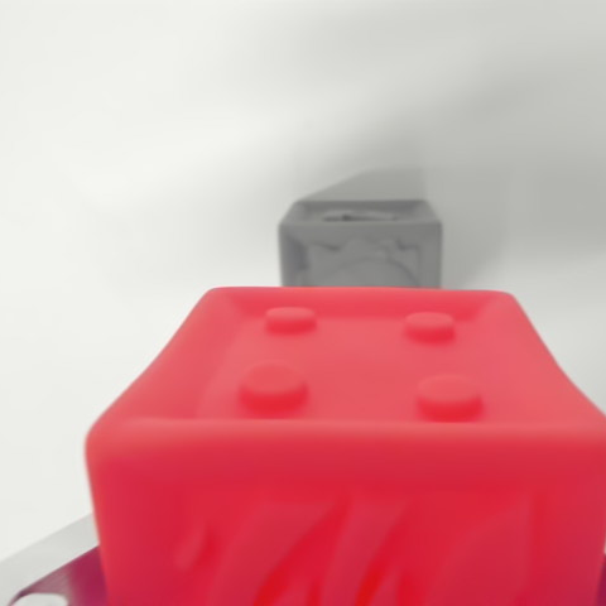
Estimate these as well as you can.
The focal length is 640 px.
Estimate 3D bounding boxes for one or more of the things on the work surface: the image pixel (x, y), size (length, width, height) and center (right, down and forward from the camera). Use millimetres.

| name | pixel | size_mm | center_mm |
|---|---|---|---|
| gray toy block | [327, 243] | [52, 22, 55] | [22, -24, 233] |

